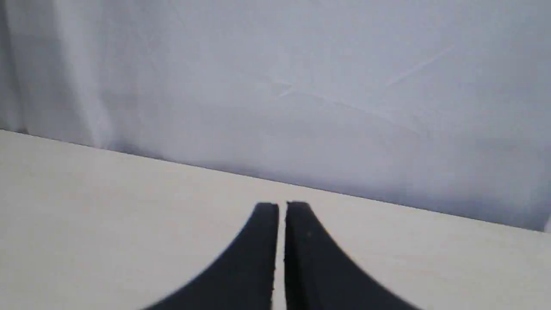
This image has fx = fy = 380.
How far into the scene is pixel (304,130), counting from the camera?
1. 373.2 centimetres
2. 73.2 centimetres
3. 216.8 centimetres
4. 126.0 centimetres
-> 2.
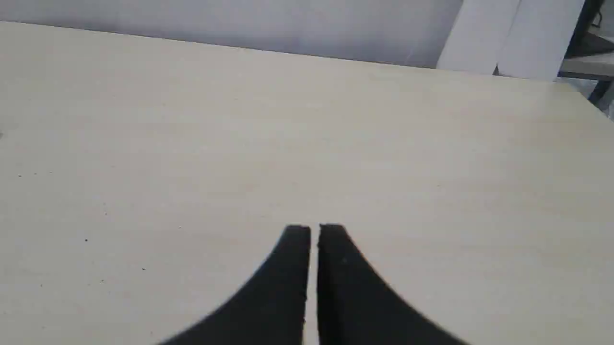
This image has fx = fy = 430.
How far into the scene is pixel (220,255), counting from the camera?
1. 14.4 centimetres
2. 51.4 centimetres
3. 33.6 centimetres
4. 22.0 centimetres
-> 3.
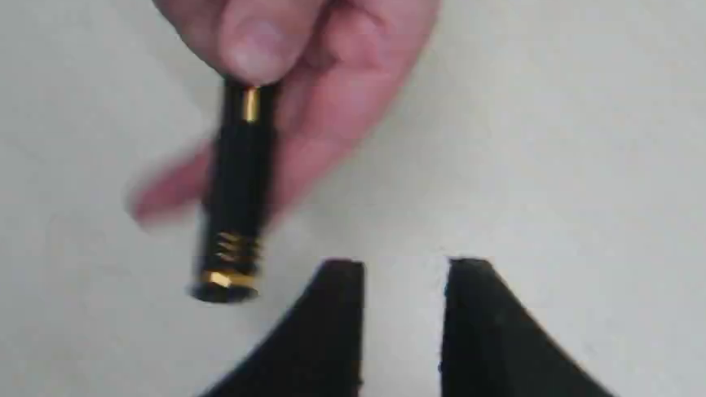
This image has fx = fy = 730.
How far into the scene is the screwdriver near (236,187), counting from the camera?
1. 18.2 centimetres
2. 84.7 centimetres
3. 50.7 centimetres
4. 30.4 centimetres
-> 1.
